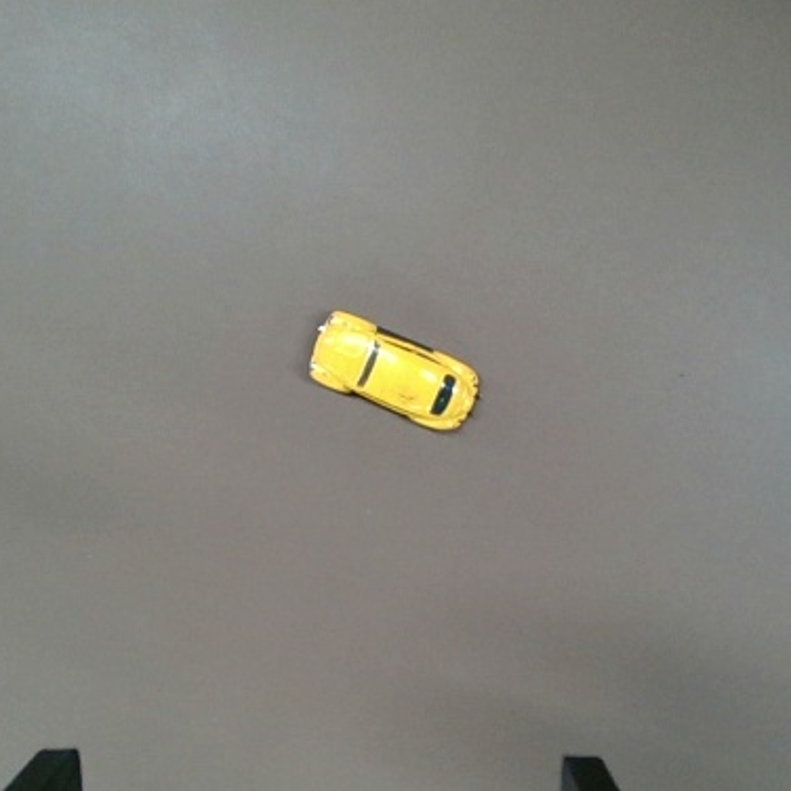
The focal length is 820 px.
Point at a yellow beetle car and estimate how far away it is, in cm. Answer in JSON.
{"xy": [364, 358], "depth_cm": 49.8}
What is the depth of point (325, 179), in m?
0.509
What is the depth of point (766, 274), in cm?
50.1
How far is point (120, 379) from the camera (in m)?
0.537
